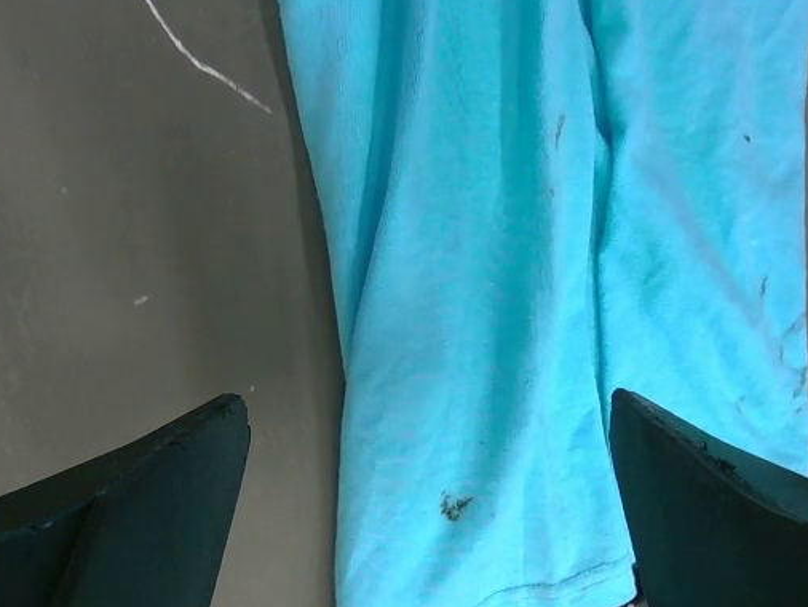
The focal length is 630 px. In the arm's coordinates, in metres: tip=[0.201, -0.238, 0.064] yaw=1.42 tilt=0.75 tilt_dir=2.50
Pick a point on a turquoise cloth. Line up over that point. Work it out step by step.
Turquoise cloth: at (553, 131)
Going straight down, the gripper lands at: (375, 367)
Offset right in the image ≈ 0.053 m
Offset up in the image ≈ 0.067 m
Image right, in the arm's axes = (cos(yaw), sin(yaw)) = (cos(1.42), sin(1.42)) = (0.150, 0.989)
Image up, in the arm's axes = (-sin(yaw), cos(yaw)) = (-0.989, 0.150)
Move = offset right × image right + offset up × image up = 0.053 × (0.150, 0.989) + 0.067 × (-0.989, 0.150) = (-0.058, 0.062) m
Target = tip + move = (0.201, -0.238) + (-0.058, 0.062) = (0.143, -0.176) m
Length of the move = √((-0.058)² + 0.062²) = 0.085 m
Lined up before the move (within 0.02 m)? 0.085 ≥ 0.02, so no
